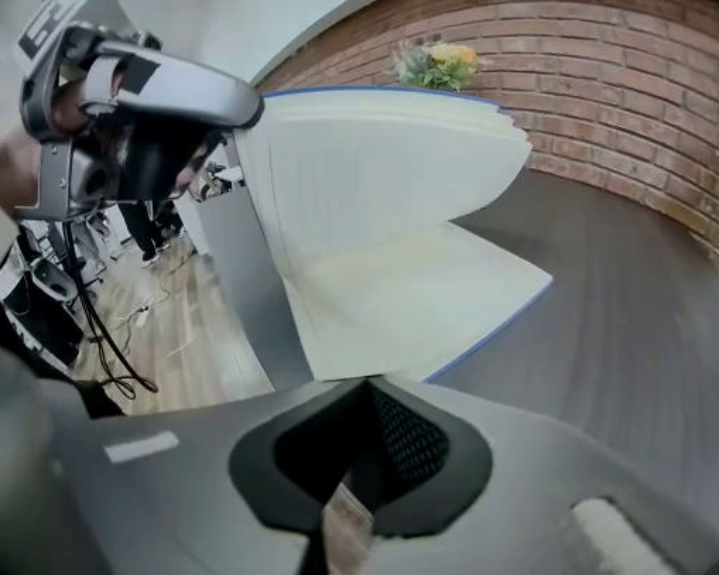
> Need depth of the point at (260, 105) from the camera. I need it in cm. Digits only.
8.8
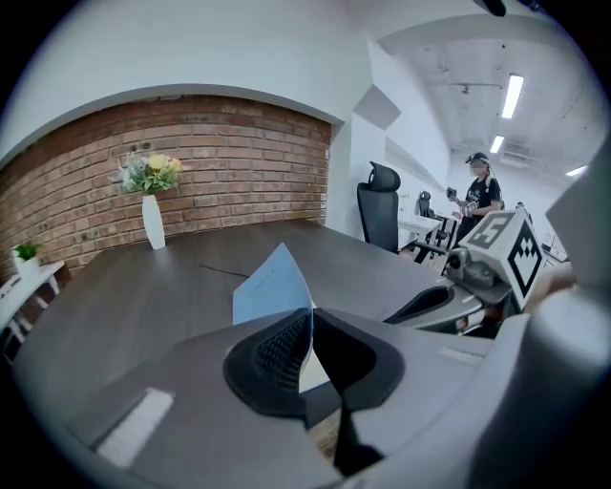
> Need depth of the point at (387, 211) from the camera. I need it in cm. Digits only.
88.7
